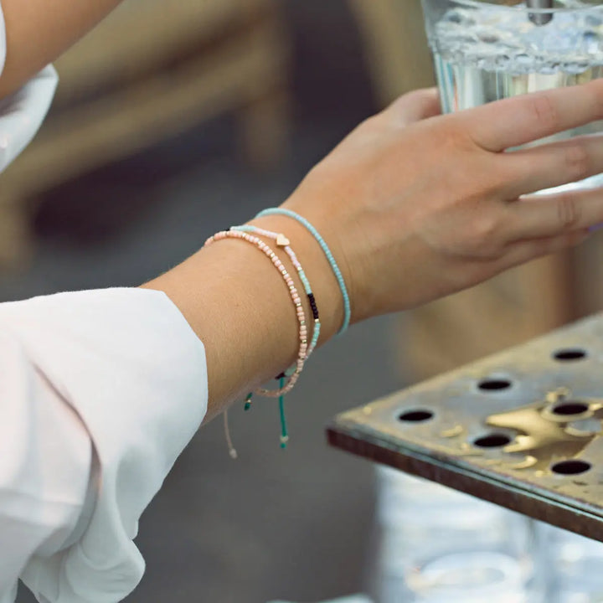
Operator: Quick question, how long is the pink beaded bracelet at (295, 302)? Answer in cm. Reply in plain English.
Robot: I make the pink beaded bracelet at (295, 302) about 6.1 cm.
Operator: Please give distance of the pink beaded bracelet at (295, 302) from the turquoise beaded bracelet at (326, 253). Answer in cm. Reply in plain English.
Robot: Estimated: 3.2 cm.
